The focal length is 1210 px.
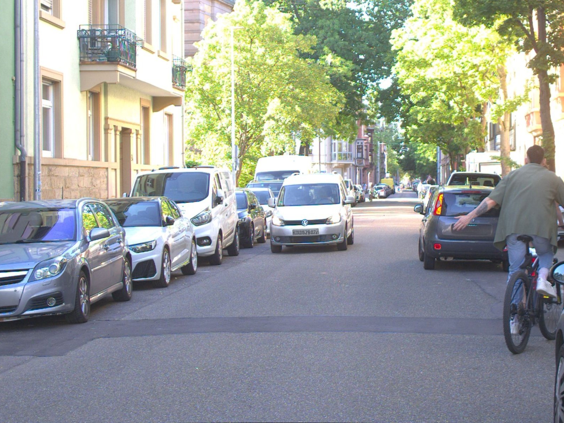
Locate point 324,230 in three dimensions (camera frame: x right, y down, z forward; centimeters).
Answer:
(95, 42, 2741)

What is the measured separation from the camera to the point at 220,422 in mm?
7804

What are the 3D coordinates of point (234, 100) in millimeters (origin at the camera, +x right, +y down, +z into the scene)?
(-2428, -5572, 61335)

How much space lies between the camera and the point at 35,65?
26.0 meters

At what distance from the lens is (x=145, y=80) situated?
34.0 meters

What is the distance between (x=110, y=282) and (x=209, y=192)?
9439 millimetres

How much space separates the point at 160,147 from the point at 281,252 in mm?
12188

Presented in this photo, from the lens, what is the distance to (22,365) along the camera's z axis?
34.5 feet

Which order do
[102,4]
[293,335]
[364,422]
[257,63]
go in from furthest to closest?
[257,63]
[102,4]
[293,335]
[364,422]

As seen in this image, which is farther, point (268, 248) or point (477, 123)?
point (477, 123)

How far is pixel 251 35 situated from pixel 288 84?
3.18 m

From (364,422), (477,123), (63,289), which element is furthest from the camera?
(477,123)

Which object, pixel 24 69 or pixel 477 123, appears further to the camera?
pixel 477 123

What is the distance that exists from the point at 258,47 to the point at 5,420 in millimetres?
55252

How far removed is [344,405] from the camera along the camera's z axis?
8.26 metres

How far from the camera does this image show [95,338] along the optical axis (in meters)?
12.4

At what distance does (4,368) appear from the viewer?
1030 cm

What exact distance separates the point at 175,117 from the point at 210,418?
3366 cm

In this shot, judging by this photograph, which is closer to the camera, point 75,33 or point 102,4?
point 75,33

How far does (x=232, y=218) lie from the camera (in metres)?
24.5

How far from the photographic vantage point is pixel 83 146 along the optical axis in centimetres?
2997

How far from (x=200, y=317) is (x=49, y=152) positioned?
13137 millimetres

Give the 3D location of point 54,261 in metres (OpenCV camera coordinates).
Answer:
(-2.49, 0.54, 13.20)
